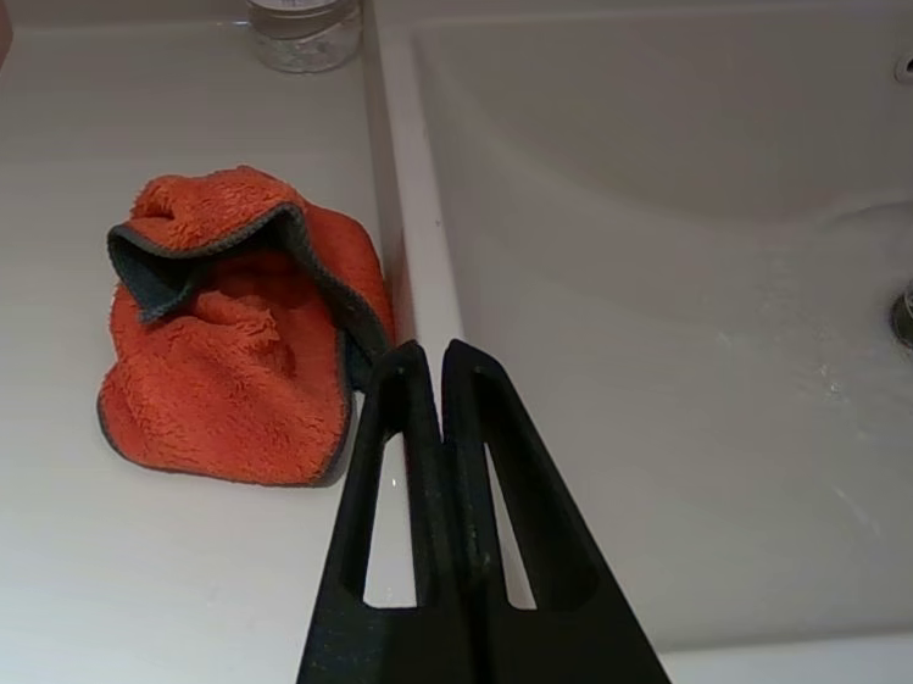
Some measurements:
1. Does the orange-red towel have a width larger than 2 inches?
yes
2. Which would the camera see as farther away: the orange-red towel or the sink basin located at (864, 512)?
the sink basin
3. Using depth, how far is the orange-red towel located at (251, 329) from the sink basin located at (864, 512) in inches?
10.9 inches
